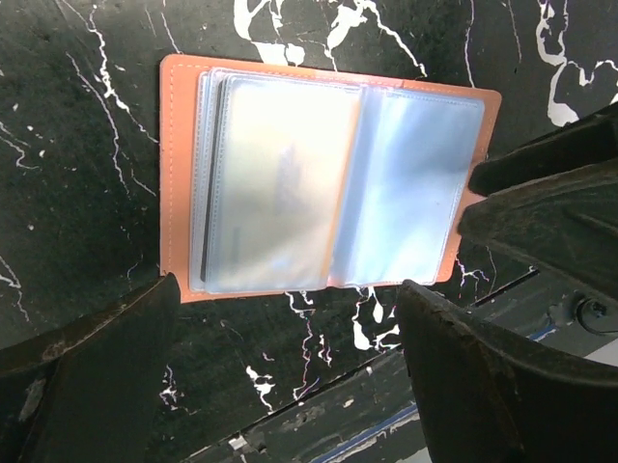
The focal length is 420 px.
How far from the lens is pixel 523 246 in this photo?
153 mm

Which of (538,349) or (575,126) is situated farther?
(575,126)

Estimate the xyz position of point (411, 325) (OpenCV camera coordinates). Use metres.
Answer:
(0.032, 0.029, 0.130)

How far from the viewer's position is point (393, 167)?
0.195 metres

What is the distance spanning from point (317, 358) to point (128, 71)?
0.584 ft

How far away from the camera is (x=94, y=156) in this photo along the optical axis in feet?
0.495

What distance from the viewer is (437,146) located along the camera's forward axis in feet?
0.658

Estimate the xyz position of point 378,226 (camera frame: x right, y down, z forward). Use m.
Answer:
(0.033, -0.002, 0.205)

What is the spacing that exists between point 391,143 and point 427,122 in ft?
0.066

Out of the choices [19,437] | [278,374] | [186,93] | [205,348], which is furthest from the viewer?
[278,374]

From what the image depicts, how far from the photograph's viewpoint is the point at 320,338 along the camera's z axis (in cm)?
23.7

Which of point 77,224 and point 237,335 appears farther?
point 237,335

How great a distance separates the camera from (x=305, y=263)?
0.645 ft

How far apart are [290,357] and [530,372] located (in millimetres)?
179

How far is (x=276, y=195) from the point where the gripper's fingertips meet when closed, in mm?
45

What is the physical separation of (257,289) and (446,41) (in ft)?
0.460

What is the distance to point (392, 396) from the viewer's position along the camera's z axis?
29.3cm

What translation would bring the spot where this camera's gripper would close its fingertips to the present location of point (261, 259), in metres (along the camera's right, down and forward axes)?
(-0.013, -0.006, 0.037)

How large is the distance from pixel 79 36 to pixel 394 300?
0.654ft

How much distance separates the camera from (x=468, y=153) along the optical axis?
0.211 metres

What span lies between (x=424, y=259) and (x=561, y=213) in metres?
0.092

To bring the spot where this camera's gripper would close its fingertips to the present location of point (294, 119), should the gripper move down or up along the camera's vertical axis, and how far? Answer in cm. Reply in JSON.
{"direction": "up", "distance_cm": 6.5}

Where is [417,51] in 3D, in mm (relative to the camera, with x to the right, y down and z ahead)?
(47, -79, 184)

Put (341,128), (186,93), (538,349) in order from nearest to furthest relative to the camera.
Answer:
(538,349) < (186,93) < (341,128)

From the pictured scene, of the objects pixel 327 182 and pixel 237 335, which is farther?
pixel 237 335

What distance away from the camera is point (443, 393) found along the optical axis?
0.104 m

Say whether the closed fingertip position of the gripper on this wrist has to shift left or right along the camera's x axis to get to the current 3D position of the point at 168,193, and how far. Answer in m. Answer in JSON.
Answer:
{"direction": "left", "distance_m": 0.047}
